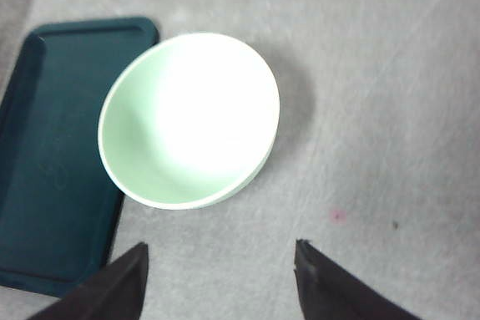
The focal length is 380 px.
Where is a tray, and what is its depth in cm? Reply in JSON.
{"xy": [37, 154], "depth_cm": 35.9}
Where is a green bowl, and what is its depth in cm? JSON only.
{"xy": [189, 119], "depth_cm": 33.3}
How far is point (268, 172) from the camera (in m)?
0.29
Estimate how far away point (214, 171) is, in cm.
30.8
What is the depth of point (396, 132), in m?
0.28
